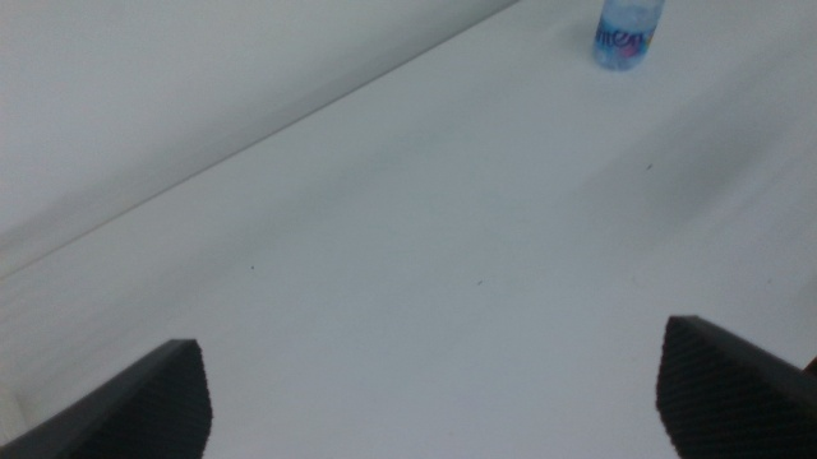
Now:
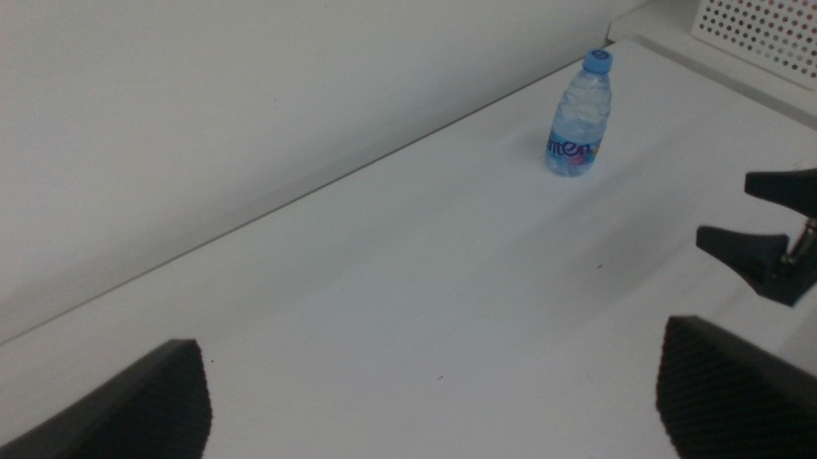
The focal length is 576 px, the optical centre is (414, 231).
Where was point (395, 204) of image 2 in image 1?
[430, 106]
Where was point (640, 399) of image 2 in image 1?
[688, 301]
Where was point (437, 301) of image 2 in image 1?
[475, 205]
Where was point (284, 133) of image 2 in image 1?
[311, 31]
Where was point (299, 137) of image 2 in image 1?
[327, 35]
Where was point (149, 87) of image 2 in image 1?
out of view
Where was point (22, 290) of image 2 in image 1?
[61, 199]
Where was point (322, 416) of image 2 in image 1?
[362, 318]
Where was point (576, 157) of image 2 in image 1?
[627, 48]
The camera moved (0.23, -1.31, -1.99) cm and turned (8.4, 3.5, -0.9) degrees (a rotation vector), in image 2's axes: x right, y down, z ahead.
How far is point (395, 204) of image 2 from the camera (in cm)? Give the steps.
In image 1: (430, 106)
Lens distortion: small
Corrected for the turn = (430, 106) rotated by (-8.4, -3.5, 0.9) degrees = (396, 192)
Shift in y = 192 - 204 = -12 px
Pixels from centre = 192 - 231 = -39 px
Depth = (focal length * move down - pixels from centre * move ahead) / shift = (576 * (-1.31) - (-39) * (-1.99)) / (-12) = (-754.56 - 77.61) / (-12) = -832.17 / (-12) = 69.3 cm
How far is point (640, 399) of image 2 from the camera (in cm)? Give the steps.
In image 1: (688, 301)
Lens distortion: small
Corrected for the turn = (688, 301) rotated by (-8.4, -3.5, 0.9) degrees = (651, 390)
Shift in x = 651 - 640 = 11 px
Pixels from centre = 651 - 414 = 237 px
Depth = (focal length * move right - pixels from centre * move ahead) / shift = (576 * 0.23 - 237 * (-1.99)) / 11 = (132.48 - (-471.63)) / 11 = 604.11 / 11 = 54.9 cm
